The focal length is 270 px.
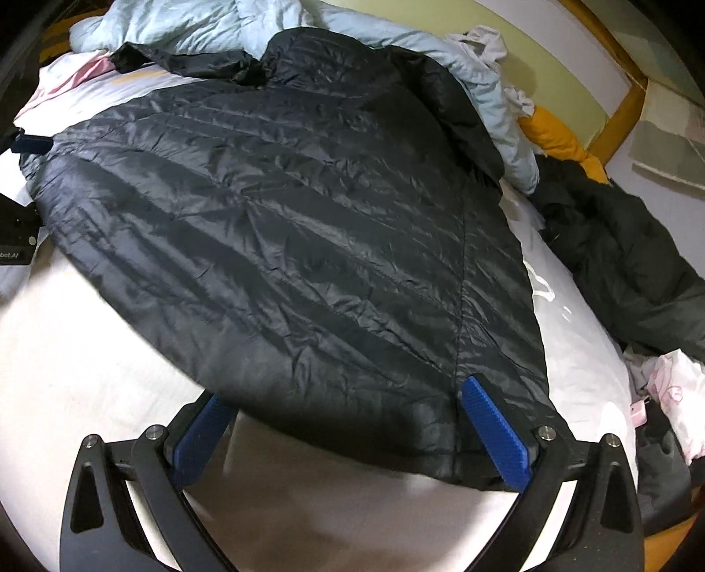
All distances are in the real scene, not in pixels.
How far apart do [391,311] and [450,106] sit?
0.571 meters

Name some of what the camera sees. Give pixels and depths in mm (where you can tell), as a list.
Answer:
- white bed (97,361)
- dark quilted jacket (282,229): 153 mm

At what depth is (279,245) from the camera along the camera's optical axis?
0.145 meters

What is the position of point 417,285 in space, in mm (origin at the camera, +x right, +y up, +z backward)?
(41, 6, -166)

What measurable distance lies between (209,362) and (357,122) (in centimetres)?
33.7

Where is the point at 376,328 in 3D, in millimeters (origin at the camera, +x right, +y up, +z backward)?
(13, -16, -135)

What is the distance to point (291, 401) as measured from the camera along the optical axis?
0.102m

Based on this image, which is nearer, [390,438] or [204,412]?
[204,412]

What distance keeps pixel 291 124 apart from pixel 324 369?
25.9 cm

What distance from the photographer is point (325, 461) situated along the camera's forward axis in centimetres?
10.0

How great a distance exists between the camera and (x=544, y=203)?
459 mm

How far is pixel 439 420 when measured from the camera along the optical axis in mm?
116

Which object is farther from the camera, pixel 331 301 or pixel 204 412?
pixel 331 301

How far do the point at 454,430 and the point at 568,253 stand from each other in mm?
488

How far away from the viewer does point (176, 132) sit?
0.177m

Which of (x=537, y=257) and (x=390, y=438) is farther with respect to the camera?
(x=537, y=257)

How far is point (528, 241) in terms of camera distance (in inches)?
14.78

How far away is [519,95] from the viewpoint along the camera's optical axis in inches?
23.36
